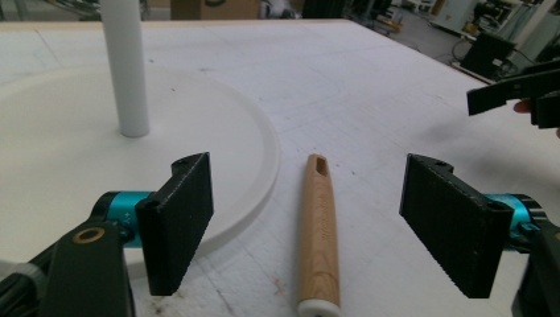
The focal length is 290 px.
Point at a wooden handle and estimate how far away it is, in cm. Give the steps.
Pixel: (320, 247)
Edges: (301, 230), (336, 230)
Size in the image = 336 - 301 = 35 px
Real size ≈ 2.0 cm
Depth = focal length * real size / size in the image = 290 * 2.0 / 35 = 16.6 cm
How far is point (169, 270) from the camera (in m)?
0.069
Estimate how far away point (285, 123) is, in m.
0.274
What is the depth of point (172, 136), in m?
0.206
